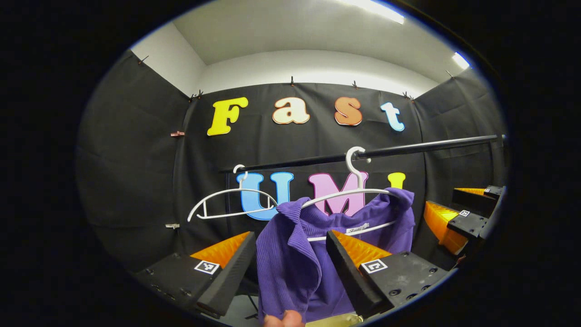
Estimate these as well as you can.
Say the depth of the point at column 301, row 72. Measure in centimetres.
The depth is 100.1 centimetres.
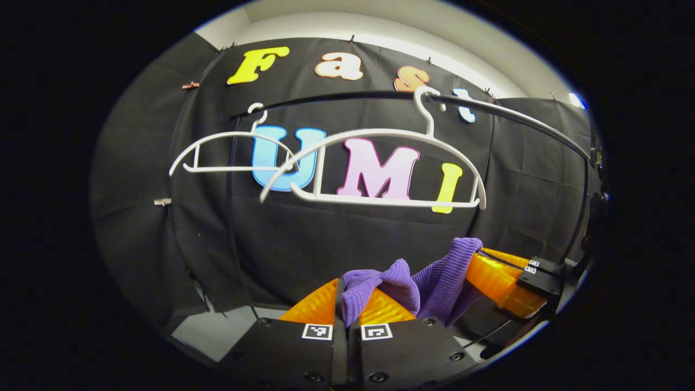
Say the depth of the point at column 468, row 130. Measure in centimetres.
The depth is 69.4 centimetres.
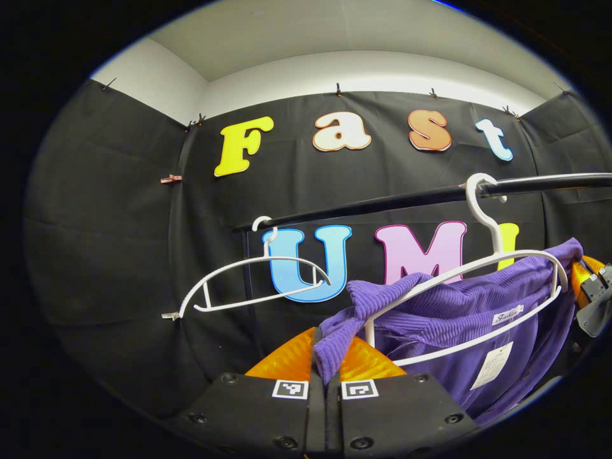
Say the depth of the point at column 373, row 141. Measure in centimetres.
The depth is 71.0 centimetres.
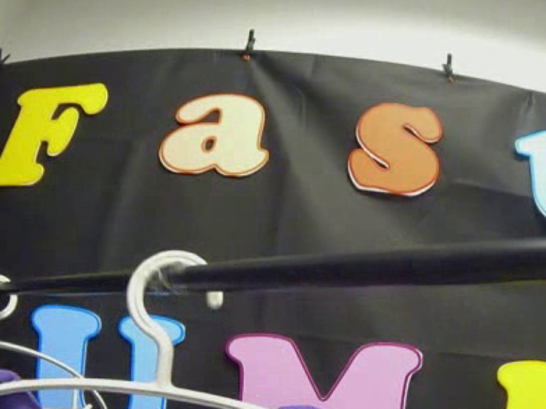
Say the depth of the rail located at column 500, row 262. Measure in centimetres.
The depth is 14.3 centimetres.
